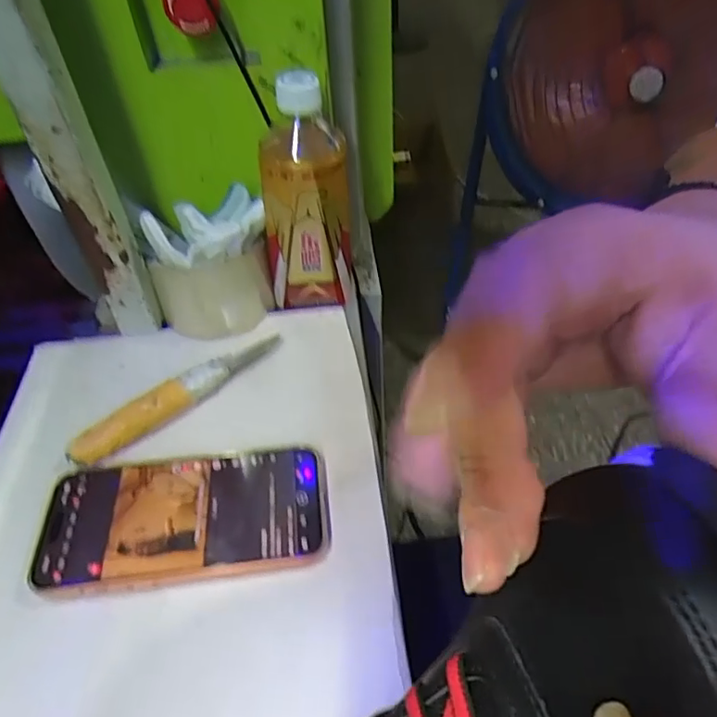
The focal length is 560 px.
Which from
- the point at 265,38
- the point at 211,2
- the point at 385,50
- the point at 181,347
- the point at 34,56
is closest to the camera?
the point at 34,56

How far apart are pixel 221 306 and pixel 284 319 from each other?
2.08 inches

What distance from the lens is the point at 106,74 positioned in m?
0.402

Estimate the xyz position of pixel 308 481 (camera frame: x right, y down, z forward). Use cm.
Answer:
(-3.1, 7.6, 34.9)

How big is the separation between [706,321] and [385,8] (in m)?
0.421

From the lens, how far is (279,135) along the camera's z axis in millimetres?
431

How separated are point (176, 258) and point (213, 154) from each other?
0.093m

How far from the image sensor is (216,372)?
41.0 centimetres

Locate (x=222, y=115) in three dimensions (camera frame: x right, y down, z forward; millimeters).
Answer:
(-101, -181, 419)

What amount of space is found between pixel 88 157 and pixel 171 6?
11.9 centimetres

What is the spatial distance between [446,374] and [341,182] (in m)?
0.335

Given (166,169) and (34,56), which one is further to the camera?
(166,169)

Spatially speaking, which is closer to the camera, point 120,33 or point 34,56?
point 34,56

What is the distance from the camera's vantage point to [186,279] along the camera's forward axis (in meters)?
0.444

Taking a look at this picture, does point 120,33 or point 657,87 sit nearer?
point 120,33

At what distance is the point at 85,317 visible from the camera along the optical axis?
0.589m

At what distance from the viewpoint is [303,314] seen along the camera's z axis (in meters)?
0.476

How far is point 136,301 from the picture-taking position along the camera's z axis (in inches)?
17.25

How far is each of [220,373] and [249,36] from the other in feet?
0.826

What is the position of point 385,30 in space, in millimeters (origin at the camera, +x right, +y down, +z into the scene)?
(24, -284, 487)

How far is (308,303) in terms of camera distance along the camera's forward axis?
1.579 ft

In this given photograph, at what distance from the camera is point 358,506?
1.131 feet

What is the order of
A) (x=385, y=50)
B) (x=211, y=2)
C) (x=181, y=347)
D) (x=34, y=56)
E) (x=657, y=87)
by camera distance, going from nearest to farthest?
(x=34, y=56), (x=211, y=2), (x=181, y=347), (x=385, y=50), (x=657, y=87)
